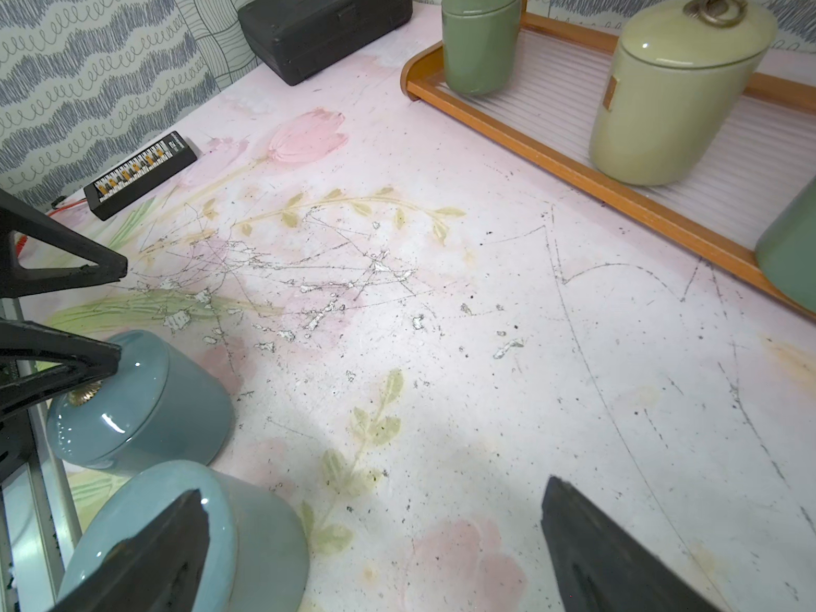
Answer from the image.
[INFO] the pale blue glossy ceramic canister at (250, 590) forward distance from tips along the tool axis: 1.9 centimetres
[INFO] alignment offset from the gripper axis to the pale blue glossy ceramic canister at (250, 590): left: 5.2 centimetres, then down: 7.8 centimetres
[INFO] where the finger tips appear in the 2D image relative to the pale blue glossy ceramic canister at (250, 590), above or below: above
